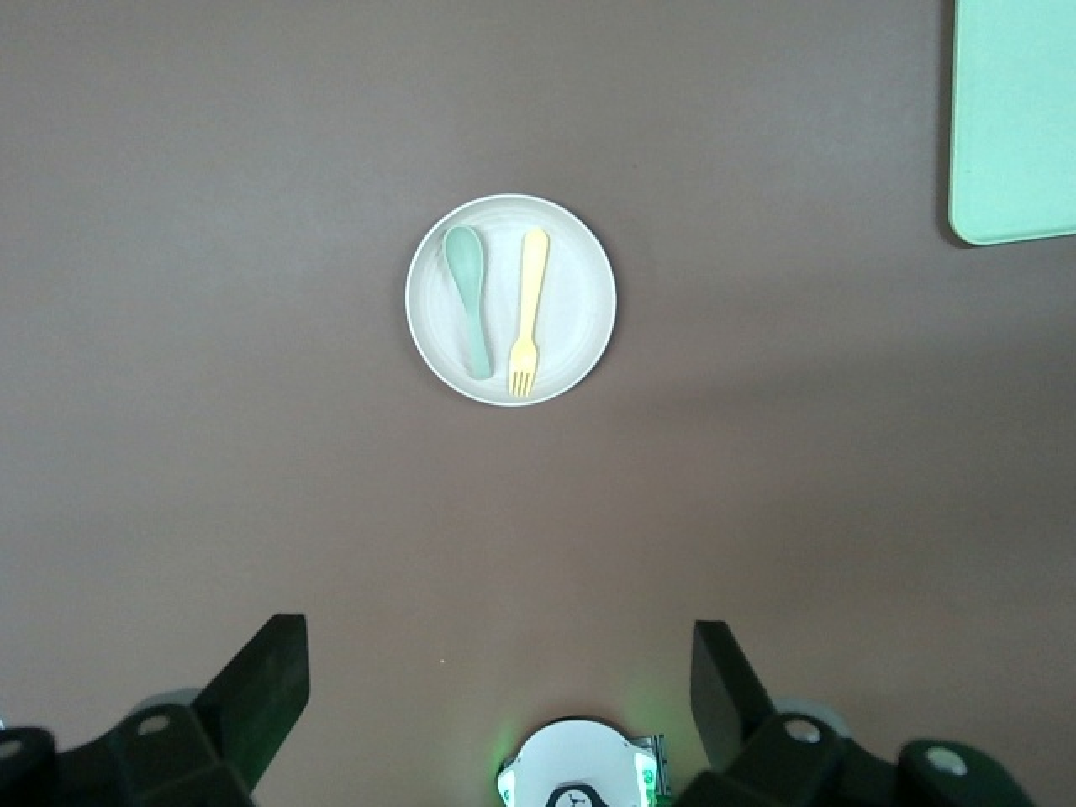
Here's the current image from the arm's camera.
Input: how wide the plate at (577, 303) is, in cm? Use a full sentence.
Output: The span of the plate at (577, 303) from edge to edge is 20.2 centimeters.
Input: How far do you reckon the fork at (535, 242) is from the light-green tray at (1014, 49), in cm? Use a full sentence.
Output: In the real scene, the fork at (535, 242) and the light-green tray at (1014, 49) are separated by 46.2 centimeters, point to point.
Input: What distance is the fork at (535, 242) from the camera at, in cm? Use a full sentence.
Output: The range from the camera to the fork at (535, 242) is 62.0 centimeters.
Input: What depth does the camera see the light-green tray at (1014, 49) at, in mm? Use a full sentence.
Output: In camera coordinates, the light-green tray at (1014, 49) has a depth of 581 millimeters.
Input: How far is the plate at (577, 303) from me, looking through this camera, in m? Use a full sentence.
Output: The distance between the lens and the plate at (577, 303) is 0.638 meters.
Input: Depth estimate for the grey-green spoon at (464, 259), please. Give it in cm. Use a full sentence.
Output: Seen from the camera, the grey-green spoon at (464, 259) lies at a depth of 61.5 centimeters.
